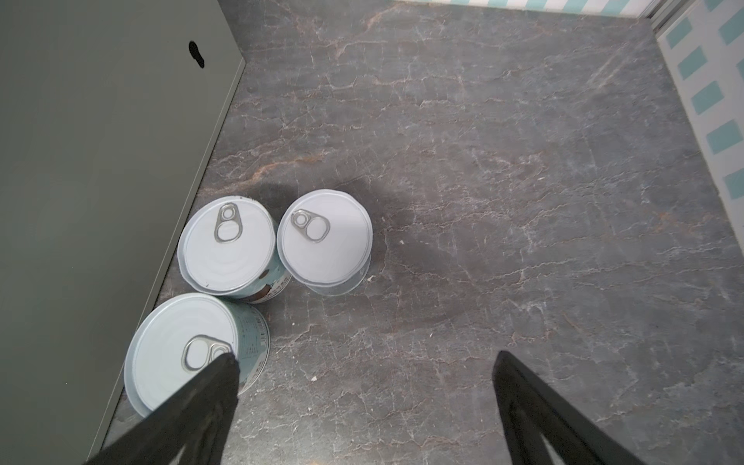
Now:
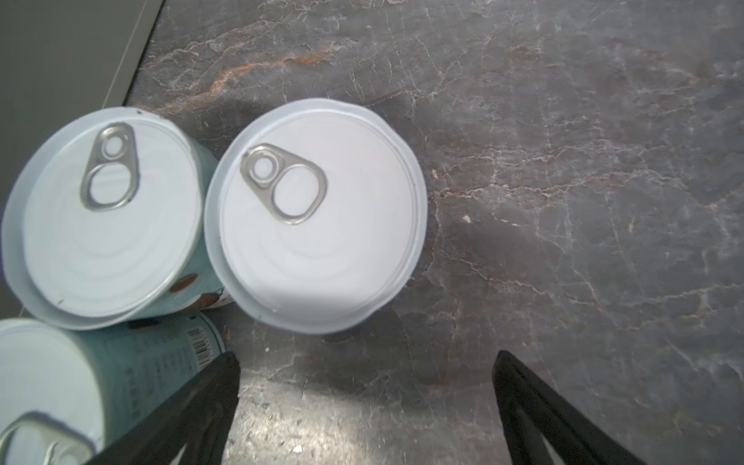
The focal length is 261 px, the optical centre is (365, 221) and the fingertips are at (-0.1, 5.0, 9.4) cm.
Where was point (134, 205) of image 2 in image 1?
[240, 239]
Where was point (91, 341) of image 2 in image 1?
[222, 302]
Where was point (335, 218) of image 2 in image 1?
[333, 240]
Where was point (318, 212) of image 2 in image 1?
[326, 237]
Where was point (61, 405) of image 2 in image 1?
[213, 330]
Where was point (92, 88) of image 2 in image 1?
[185, 183]
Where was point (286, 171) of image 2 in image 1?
[311, 220]
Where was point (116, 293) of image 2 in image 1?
[233, 280]
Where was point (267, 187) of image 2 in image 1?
[303, 228]
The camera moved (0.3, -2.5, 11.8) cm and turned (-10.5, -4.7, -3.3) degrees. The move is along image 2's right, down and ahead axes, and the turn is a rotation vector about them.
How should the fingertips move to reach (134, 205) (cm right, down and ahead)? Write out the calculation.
In image 1: (240, 239)
Lens distortion: small
Corrected for the turn = (240, 239) rotated by (10.5, 4.7, 3.3) degrees = (265, 185)
Shift in x = 265 − 134 = 131 px
Pixels from centre = 265 − 365 = -100 px
Depth = (focal length × move right − pixels from centre × move ahead) / shift = (261 × 0.3 − (-100) × 11.8) / 131 = (78.3 − (-1180)) / 131 = 1258.3 / 131 = 9.6 cm
Right of the camera = (x − centre x) × depth / focal length = (134 − 365) × 9.6 / 261 = -8.5 cm
Down from the camera = (y − centre y) × depth / focal length = (205 − 221) × 9.6 / 261 = -0.6 cm
Offset = (right, down, depth) − fingertips = (-8.5, -0.6, 9.6) − (-0.1, 5.0, 9.4) = (-8.4, -5.6, 0.2) cm
Is that point where the fingertips would close? no
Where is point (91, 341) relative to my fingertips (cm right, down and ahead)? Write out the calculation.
In image 1: (222, 302)
Lens distortion: small
Corrected for the turn = (222, 302) rotated by (10.5, 4.7, 3.3) degrees = (250, 243)
Shift in x = 250 − 91 = 159 px
Pixels from centre = 250 − 365 = -115 px
Depth = (focal length × move right − pixels from centre × move ahead) / shift = (261 × 0.3 − (-115) × 11.8) / 159 = (78.3 − (-1357)) / 159 = 1435.3 / 159 = 9.0 cm
Right of the camera ≈ -9.5 cm
Down from the camera ≈ 3.9 cm
Offset = (right, down, depth) − fingertips = (-9.5, 3.9, 9.0) − (-0.1, 5.0, 9.4) = (-9.4, -1.1, -0.4) cm
Is that point where the fingertips would close? no
